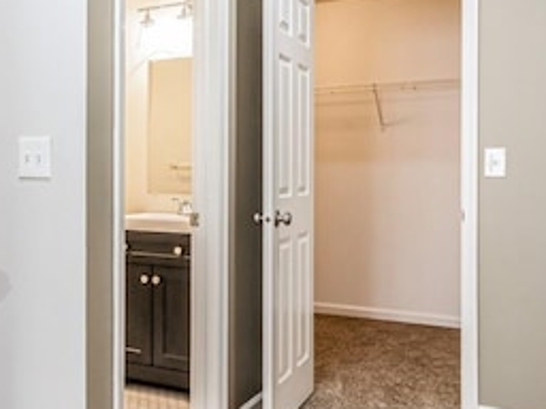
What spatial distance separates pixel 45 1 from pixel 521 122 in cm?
219

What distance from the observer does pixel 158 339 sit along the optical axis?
11.4 ft

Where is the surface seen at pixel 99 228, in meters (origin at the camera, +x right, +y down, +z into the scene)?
(-0.53, 0.08, 1.99)

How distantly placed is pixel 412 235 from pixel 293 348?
246cm

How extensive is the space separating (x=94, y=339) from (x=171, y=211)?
2228 mm

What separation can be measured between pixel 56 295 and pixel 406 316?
386 cm

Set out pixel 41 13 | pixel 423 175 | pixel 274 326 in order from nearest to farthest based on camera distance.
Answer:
pixel 41 13
pixel 274 326
pixel 423 175

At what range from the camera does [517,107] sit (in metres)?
3.25

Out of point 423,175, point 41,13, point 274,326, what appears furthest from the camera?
point 423,175

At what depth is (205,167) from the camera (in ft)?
9.31

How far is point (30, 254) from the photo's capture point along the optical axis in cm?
199

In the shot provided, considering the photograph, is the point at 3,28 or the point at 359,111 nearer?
the point at 3,28

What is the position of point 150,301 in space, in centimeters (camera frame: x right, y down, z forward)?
(-64, 50, 346)

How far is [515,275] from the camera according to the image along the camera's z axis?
10.8ft

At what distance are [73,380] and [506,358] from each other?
208 centimetres

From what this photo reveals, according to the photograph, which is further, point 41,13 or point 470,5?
point 470,5

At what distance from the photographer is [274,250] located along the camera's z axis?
9.47 ft

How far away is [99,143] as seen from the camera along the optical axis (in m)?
1.98

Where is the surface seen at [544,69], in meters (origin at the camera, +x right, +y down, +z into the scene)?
(1.13, -0.59, 3.20)

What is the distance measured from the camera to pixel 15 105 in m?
1.99

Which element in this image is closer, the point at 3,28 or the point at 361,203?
the point at 3,28

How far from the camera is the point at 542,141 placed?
10.6 ft

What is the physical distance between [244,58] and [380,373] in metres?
1.99
